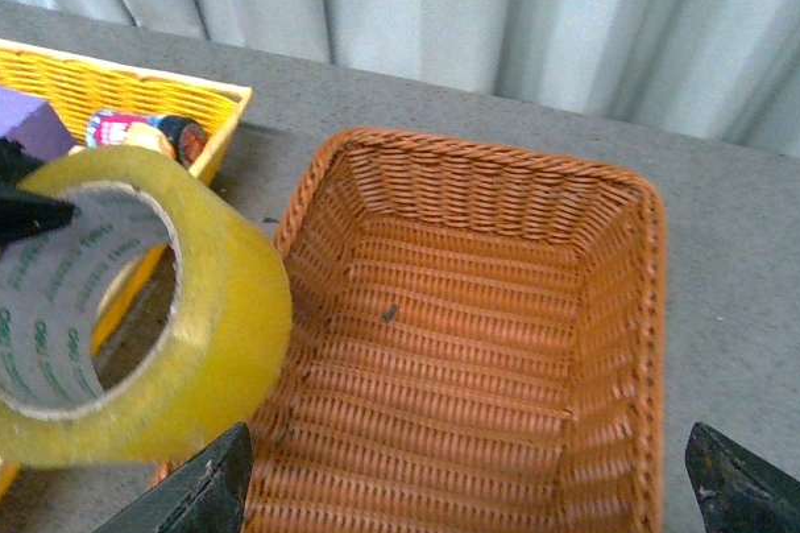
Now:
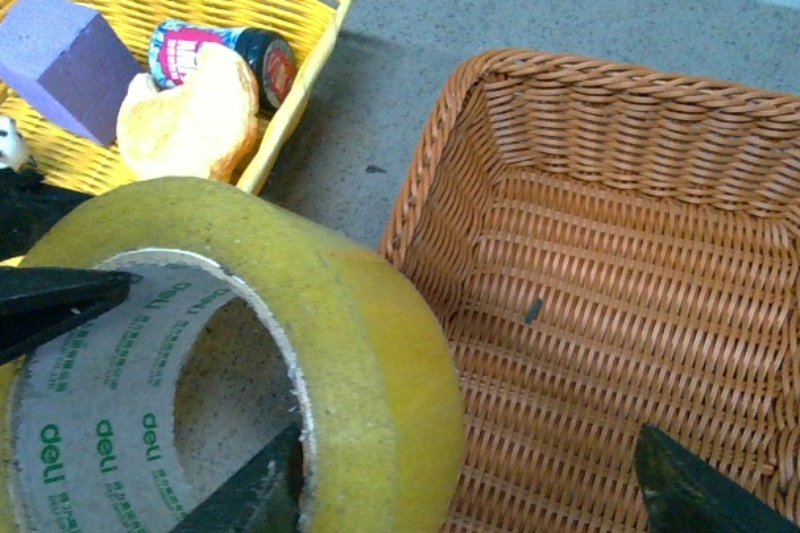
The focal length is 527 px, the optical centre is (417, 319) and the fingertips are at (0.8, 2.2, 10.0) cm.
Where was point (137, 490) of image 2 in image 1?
[61, 372]
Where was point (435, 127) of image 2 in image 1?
[309, 179]
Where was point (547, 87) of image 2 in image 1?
[393, 153]
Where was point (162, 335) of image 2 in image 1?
[88, 271]
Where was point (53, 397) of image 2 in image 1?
[9, 291]
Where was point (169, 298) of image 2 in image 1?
[96, 239]
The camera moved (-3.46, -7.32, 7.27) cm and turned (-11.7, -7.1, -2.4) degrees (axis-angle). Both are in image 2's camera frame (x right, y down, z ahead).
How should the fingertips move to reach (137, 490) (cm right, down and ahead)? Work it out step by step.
Match in image 1: (61, 372)
Lens distortion: small
Corrected for the turn = (61, 372) rotated by (11.7, 7.1, 2.4) degrees = (149, 251)
Disparity in y = 251 - 490 = -239 px
Pixels from centre = 251 - 319 = -68 px
Depth = (focal length * move down - pixels from centre * move ahead) / disparity = (527 * (-7.32) - (-68) * 7.27) / (-239) = (-3857.64 - (-494.36)) / (-239) = -3363.28 / (-239) = 14.1 cm
Right of the camera = (x - centre x) * depth / focal length = (137 - 417) * 14.1 / 527 = -7.5 cm
Down from the camera = (y - centre y) * depth / focal length = (490 - 319) * 14.1 / 527 = 4.6 cm
Offset = (right, down, depth) - fingertips = (-7.5, 4.6, 14.1) - (0.8, 2.2, 10.0) = (-8.3, 2.4, 4.1) cm
Between the fingers? no
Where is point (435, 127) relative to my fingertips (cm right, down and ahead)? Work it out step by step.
Match in image 1: (309, 179)
Lens distortion: small
Corrected for the turn = (309, 179) rotated by (11.7, 7.1, 2.4) degrees = (379, 56)
Disparity in y = 56 - 127 = -71 px
Pixels from centre = 56 - 319 = -263 px
Depth = (focal length * move down - pixels from centre * move ahead) / disparity = (527 * (-7.32) - (-263) * 7.27) / (-71) = (-3857.64 - (-1912.01)) / (-71) = -1945.63 / (-71) = 27.4 cm
Right of the camera = (x - centre x) * depth / focal length = (435 - 417) * 27.4 / 527 = 0.9 cm
Down from the camera = (y - centre y) * depth / focal length = (127 - 319) * 27.4 / 527 = -10.0 cm
Offset = (right, down, depth) - fingertips = (0.9, -10.0, 27.4) - (0.8, 2.2, 10.0) = (0.1, -12.2, 17.4) cm
Between the fingers? no
